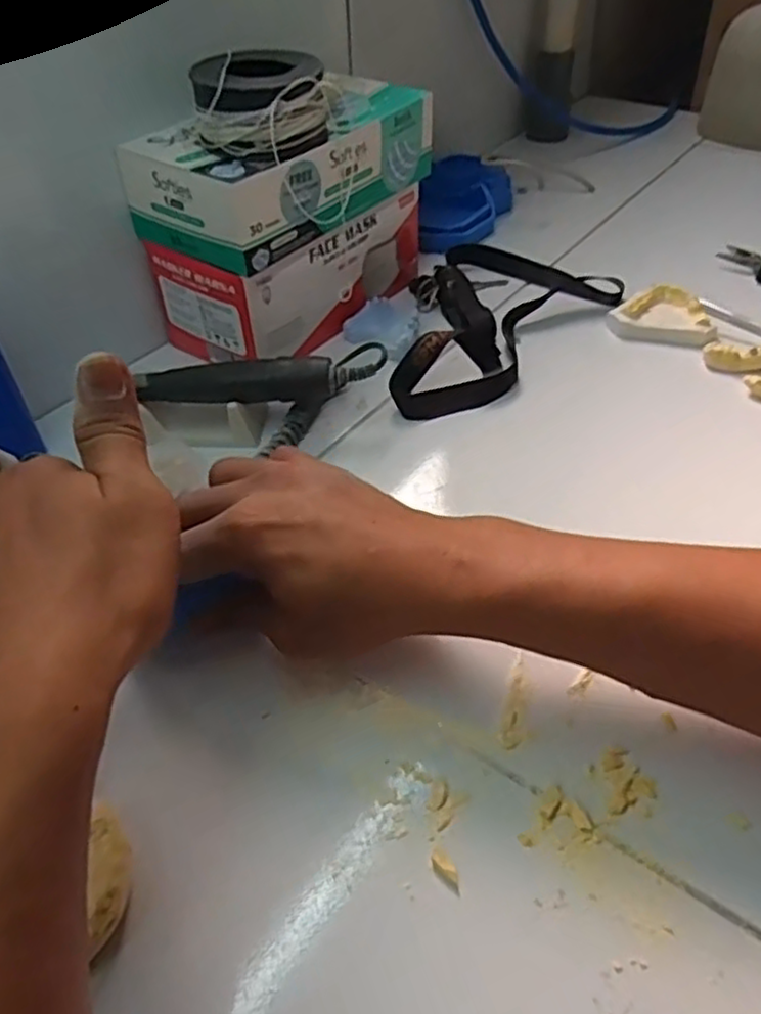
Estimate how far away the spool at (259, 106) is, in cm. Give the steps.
Edges: (195, 108), (330, 108)
Real size ≈ 8.6 cm
Apparent size = 330 - 195 = 135 px
Focal length ≈ 730 px
Depth = focal length · real size / apparent size = 730 · 8.6 / 135 = 46.5 cm
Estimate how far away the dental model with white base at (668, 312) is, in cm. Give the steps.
Edges: (607, 315), (716, 327)
Real size ≈ 8.5 cm
Apparent size = √((716 - 607)² + (327 - 315)²) = 110 px
Depth = focal length · real size / apparent size = 730 · 8.5 / 110 = 56.4 cm
